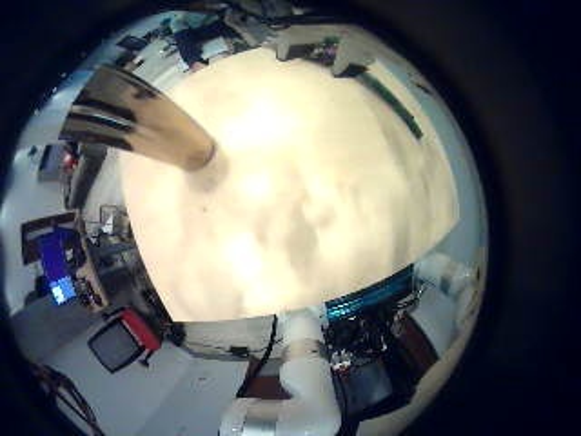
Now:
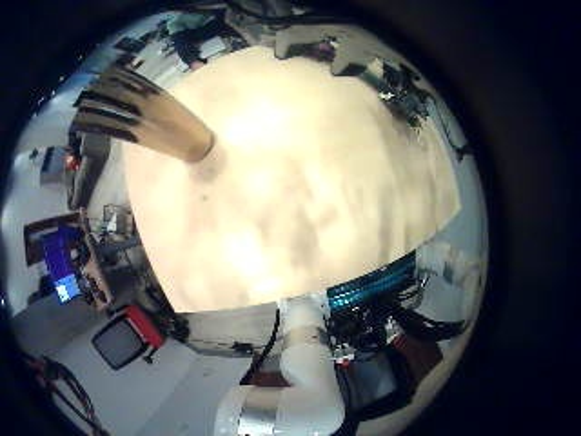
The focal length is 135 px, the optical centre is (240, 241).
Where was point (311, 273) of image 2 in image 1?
[310, 287]
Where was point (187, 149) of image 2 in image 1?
[186, 158]
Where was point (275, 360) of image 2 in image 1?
[272, 364]
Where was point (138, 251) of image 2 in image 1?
[135, 254]
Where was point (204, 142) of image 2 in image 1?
[203, 150]
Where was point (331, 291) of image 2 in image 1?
[329, 303]
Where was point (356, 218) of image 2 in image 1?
[358, 233]
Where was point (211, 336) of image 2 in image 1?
[207, 340]
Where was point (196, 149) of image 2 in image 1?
[195, 157]
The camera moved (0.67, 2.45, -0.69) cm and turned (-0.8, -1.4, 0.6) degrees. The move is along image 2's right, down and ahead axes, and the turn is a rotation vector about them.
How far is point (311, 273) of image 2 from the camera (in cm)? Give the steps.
Match in image 1: (310, 287)
Lens distortion: too large to triangulate
Depth ≈ 27.4 cm
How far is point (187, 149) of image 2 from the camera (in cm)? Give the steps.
Match in image 1: (186, 158)
Lens distortion: too large to triangulate
Depth ≈ 22.7 cm
